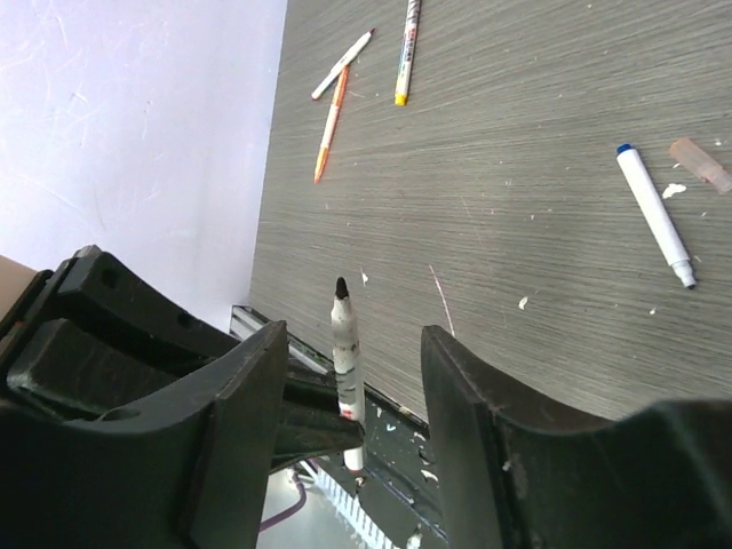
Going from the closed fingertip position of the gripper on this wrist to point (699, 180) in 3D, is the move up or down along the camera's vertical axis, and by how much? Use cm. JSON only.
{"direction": "up", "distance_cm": 6.7}

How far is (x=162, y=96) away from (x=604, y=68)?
2.024 feet

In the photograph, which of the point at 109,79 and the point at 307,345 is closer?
the point at 307,345

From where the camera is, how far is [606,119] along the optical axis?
25.9 centimetres

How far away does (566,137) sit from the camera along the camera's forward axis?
0.916 ft

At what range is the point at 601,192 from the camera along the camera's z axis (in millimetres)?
259

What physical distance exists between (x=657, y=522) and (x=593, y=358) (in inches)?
9.74

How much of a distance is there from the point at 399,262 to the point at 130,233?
47.0 centimetres

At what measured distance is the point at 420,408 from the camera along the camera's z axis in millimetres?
374

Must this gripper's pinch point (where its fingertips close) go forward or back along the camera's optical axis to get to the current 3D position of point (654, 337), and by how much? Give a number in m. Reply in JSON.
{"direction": "forward", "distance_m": 0.081}

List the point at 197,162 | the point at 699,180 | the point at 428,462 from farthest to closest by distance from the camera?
the point at 197,162
the point at 428,462
the point at 699,180

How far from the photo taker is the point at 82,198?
2.087 feet

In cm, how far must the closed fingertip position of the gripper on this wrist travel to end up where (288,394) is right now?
5.5

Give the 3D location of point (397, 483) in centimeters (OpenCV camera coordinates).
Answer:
(3.3, 17.7, 38.9)

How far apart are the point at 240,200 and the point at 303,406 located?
24.98 inches

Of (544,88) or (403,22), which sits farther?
(403,22)

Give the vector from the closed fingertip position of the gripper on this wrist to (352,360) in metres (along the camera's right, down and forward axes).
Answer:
(0.000, 0.010, 0.006)

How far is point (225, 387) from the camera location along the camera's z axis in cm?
9.0

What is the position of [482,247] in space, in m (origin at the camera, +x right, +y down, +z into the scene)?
(0.090, -0.024, 0.330)

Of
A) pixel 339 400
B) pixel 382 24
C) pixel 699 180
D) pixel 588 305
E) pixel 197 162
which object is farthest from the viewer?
pixel 197 162

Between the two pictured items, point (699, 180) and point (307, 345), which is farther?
point (307, 345)

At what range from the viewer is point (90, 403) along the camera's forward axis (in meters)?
0.138

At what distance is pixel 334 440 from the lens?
18.1cm

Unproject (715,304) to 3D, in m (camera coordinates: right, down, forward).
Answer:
(0.168, 0.012, 0.210)

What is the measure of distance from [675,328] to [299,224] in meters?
0.451

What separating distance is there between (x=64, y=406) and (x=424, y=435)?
29.0cm

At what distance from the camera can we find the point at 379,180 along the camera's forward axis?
17.56 inches
